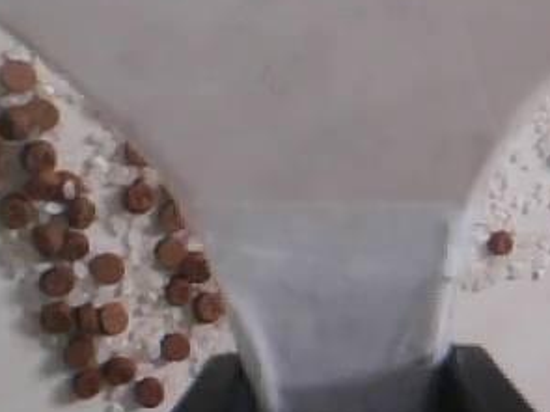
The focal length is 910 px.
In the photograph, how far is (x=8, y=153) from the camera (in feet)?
0.690

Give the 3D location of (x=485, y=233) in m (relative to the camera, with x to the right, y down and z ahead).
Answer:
(0.064, 0.008, 0.274)

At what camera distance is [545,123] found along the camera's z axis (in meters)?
0.275

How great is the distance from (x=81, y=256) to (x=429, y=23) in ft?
0.454

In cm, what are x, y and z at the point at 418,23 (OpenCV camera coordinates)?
(1.6, -2.1, 10.2)

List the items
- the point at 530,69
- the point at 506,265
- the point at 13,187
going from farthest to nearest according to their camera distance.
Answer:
the point at 506,265 > the point at 13,187 > the point at 530,69

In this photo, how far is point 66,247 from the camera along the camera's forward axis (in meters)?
0.219

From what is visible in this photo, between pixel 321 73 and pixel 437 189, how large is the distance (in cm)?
1.9

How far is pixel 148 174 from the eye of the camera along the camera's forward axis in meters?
0.224

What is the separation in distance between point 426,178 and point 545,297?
0.661 ft

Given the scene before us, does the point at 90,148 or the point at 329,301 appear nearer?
the point at 329,301

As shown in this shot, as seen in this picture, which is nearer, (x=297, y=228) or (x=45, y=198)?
(x=297, y=228)

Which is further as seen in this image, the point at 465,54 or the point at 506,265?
the point at 506,265

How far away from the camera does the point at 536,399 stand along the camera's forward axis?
0.990ft

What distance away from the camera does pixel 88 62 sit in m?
0.105

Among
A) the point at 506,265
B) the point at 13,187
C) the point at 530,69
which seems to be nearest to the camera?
the point at 530,69

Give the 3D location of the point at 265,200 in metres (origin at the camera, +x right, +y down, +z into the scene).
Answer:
(-0.001, -0.001, 0.107)

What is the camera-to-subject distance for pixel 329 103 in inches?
4.13

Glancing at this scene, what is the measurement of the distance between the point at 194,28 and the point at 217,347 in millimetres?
152

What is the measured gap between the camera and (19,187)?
0.213 m

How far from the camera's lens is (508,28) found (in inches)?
4.01
